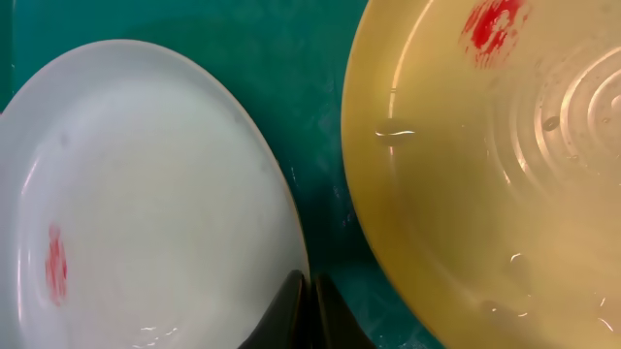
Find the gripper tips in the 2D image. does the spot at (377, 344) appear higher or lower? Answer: lower
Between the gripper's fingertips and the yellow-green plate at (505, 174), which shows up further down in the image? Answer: the gripper's fingertips
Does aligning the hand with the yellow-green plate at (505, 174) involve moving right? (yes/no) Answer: yes
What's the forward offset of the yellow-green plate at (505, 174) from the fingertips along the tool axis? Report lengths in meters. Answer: 0.028 meters
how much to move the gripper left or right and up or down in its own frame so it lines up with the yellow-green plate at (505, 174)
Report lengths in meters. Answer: 0.069 meters to the right / 0.025 meters up
